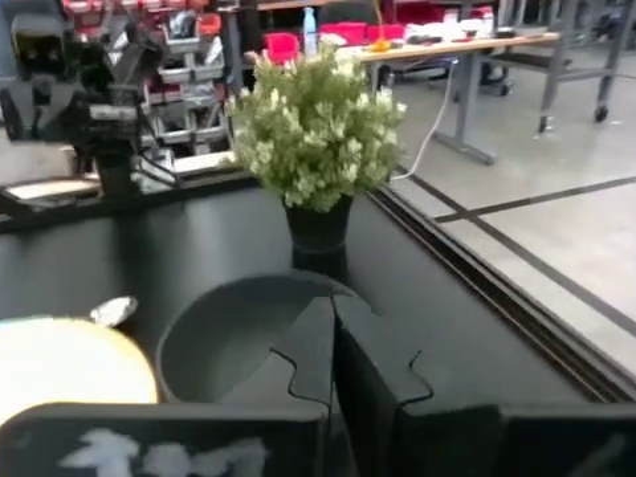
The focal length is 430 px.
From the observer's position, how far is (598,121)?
3417mm

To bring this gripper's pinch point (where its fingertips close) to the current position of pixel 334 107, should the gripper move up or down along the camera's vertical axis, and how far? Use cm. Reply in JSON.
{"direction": "up", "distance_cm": 13.7}

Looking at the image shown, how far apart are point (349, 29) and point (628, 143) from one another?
6.683 ft

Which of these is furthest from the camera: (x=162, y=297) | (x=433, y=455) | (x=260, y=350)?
(x=162, y=297)

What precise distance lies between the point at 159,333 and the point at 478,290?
312 millimetres

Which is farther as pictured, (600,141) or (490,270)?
(600,141)

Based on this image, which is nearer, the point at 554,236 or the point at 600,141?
the point at 554,236

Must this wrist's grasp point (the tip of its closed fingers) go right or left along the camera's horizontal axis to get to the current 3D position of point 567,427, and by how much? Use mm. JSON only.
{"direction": "right", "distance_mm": 17}

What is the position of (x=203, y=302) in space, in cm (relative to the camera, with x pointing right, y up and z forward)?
(-8.7, -4.9, 32.1)

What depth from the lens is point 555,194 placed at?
8.028ft

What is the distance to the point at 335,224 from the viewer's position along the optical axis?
471mm

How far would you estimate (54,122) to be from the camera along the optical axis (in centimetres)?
40.3

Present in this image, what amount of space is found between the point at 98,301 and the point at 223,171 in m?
0.317

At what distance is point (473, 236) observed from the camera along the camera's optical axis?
2.097 meters

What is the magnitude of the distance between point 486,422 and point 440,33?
9.373 feet

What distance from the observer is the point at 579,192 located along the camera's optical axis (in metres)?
2.447

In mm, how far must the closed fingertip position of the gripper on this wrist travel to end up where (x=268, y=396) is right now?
52

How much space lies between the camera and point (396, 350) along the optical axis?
0.245 feet

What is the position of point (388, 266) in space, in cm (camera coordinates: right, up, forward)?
(7.6, -3.1, 47.4)

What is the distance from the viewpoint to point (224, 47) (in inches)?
82.80

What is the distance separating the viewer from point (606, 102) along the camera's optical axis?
11.306 feet

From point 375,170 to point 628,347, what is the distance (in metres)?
1.498

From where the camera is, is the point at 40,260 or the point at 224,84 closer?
the point at 40,260

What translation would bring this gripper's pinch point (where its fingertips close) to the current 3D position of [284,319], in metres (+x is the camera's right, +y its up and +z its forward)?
(-0.032, -0.048, 0.246)

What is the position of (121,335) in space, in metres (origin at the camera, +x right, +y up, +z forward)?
(-0.186, -0.092, 0.391)

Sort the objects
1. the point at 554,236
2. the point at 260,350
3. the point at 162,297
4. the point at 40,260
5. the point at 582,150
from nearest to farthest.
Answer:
the point at 260,350, the point at 162,297, the point at 40,260, the point at 554,236, the point at 582,150

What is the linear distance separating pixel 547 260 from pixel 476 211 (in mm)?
489
